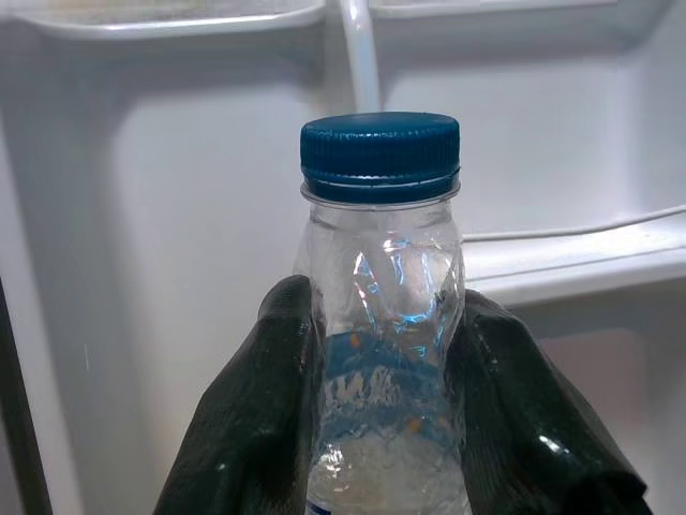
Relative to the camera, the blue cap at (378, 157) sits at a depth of 2.7in.
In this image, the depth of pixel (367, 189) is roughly 2.8in.
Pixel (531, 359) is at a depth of 2.6in.
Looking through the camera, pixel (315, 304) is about 3.4in away.
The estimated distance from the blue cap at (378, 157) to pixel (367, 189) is 0.2in.
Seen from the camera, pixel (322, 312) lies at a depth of 3.4in.
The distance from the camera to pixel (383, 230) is 3.1in.
